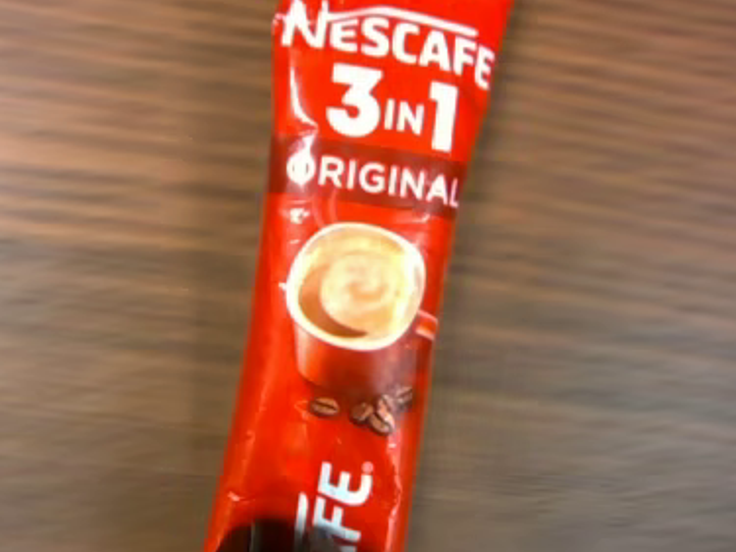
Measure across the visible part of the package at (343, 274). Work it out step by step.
True size: about 2.6 cm
Endpoints: (259, 258), (440, 294)
Size in pixels = sqrt((440 - 259)^2 + (294 - 258)^2) = 185 px
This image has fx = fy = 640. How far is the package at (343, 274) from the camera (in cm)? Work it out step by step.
Distance = focal length * true size / size in pixels = 640 * 2.6 / 185 = 9.0 cm
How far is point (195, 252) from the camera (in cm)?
9.5
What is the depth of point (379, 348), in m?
0.086
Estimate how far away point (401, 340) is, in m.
0.087
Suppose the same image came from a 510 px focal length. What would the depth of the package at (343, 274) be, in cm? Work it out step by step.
Distance = focal length * true size / size in pixels = 510 * 2.6 / 185 = 7.2 cm
